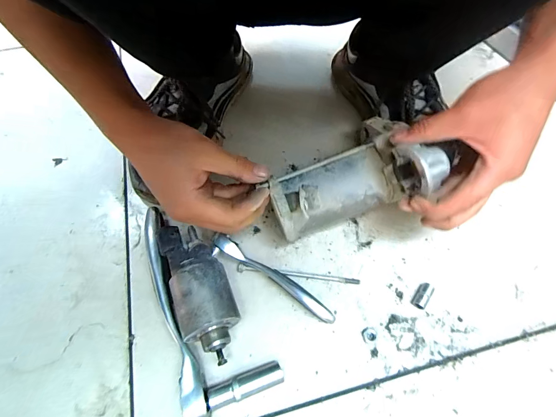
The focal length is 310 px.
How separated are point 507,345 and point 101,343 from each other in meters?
0.383

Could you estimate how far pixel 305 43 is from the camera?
484 mm

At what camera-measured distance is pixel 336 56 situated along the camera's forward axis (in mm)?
474

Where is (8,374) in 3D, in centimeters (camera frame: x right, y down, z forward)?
(-24.4, 15.1, 28.3)

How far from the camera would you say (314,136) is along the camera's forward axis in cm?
42.2

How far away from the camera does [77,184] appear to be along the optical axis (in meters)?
0.392

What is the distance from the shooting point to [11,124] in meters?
0.443

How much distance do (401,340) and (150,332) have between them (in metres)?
0.241

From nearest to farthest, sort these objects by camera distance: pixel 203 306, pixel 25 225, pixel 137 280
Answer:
pixel 203 306, pixel 137 280, pixel 25 225

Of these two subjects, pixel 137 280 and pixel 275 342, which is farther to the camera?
pixel 137 280

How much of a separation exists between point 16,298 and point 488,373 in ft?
1.514

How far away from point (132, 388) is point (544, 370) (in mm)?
373

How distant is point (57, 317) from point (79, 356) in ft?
0.157

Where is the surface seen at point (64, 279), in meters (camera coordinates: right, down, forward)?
(-0.224, 0.074, 0.328)

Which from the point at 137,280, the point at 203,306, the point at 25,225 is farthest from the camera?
the point at 25,225

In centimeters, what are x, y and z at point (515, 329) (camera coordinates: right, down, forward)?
(22.9, 11.7, 30.1)

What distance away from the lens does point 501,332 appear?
0.982 ft

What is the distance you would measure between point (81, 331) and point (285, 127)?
33.5 centimetres

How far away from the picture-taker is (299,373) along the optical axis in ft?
0.931

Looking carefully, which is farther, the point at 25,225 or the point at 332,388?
the point at 25,225

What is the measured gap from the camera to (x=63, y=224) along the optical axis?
359 millimetres

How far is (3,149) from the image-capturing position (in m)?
0.419

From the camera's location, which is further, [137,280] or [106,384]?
[137,280]
